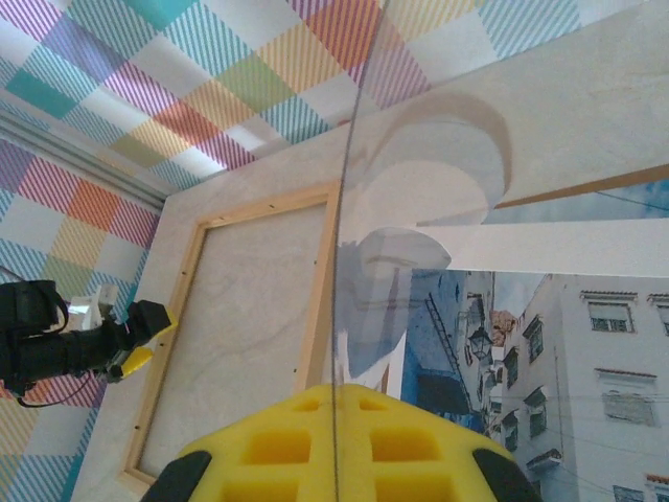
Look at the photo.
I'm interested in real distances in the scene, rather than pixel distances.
[request] distance from pixel (169,420) to pixel (523,80)?
[reply] 64.9cm
[request] Of pixel (523,80) and pixel (160,463), is the latter farther from the camera?
[reply] yes
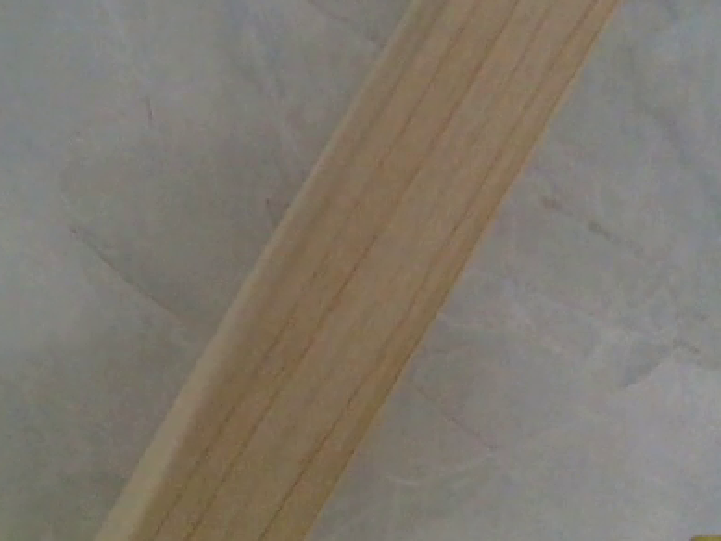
[request] distance from pixel (714,301) to pixel (568,386)?
[reply] 3.2cm
[request] Of pixel (314,175) and pixel (714,301), is the latter farther from the camera?
[reply] yes
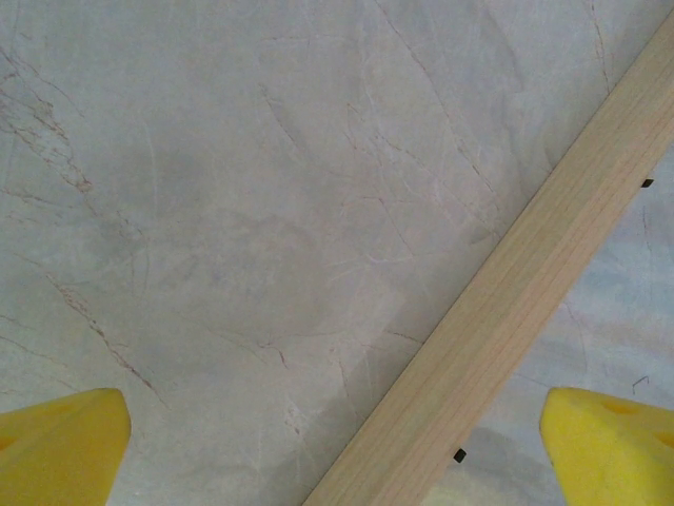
[request] distance from pixel (256,115) to pixel (572,439)?
[reply] 11.3cm
[request] Of pixel (27,244) and pixel (572,439), is the latter farther from the camera?
[reply] no
